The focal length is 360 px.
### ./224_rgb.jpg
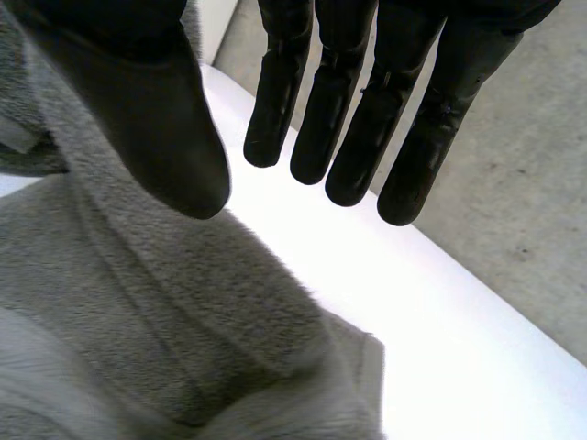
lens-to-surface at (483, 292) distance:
54.1 centimetres
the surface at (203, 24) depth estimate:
81.3 centimetres
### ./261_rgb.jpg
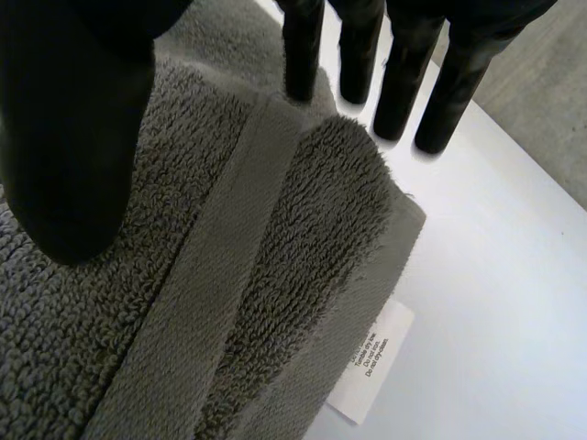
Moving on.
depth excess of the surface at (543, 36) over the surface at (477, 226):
14.2 centimetres
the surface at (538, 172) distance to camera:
46.3 centimetres
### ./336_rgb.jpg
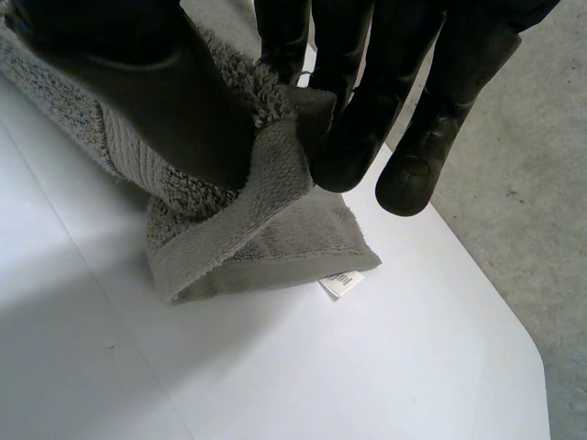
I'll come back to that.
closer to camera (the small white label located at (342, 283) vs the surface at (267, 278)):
the surface at (267, 278)
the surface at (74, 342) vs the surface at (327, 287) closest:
the surface at (74, 342)
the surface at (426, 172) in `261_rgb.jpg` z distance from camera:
34.7 centimetres
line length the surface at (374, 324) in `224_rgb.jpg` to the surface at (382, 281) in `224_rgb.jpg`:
8.3 centimetres
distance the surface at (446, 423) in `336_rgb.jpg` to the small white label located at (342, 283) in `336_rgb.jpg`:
14.2 centimetres
